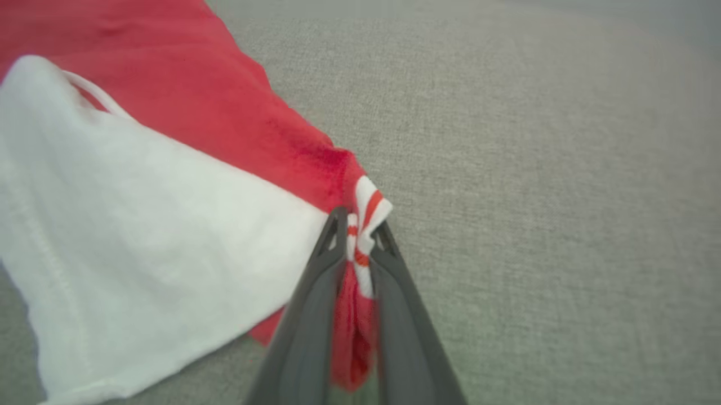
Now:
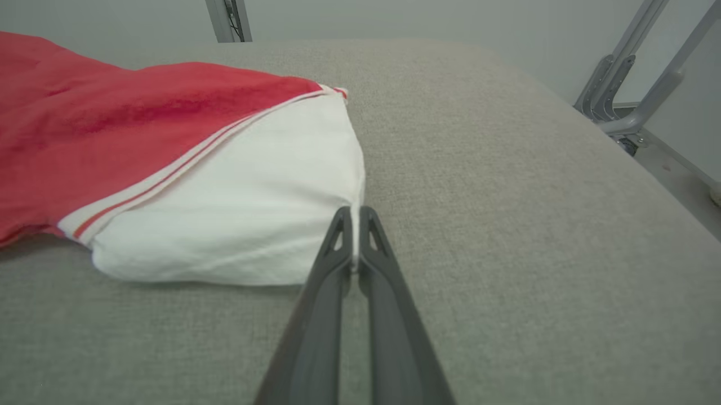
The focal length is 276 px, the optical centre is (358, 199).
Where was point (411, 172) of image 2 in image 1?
[656, 227]
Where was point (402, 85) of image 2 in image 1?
[610, 81]
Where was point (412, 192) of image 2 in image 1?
[662, 260]
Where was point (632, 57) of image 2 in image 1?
out of view
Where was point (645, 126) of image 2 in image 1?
out of view
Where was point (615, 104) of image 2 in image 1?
out of view
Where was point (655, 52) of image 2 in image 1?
out of view
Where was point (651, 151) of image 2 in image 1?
out of view
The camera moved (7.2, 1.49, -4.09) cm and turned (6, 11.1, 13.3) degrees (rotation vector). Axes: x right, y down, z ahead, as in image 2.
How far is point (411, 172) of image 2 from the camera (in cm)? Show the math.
In image 1: (656, 227)
Lens distortion: too large to triangulate
Depth ≈ 17.7 cm
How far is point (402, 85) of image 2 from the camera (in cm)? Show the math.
In image 1: (610, 81)
Lens distortion: too large to triangulate
Depth ≈ 25.9 cm
